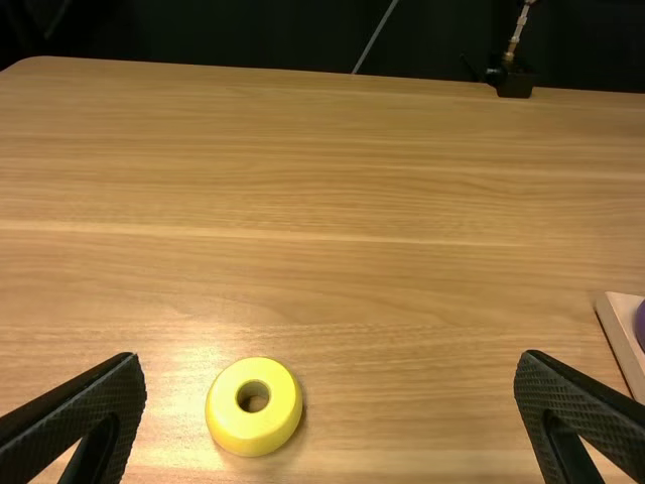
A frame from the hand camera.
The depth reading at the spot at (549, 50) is 576 millimeters.
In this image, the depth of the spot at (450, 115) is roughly 492 millimeters.
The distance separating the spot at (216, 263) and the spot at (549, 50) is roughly 584 millimeters.
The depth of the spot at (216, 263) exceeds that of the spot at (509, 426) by 73 millimeters.
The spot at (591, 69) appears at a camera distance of 592 millimeters.
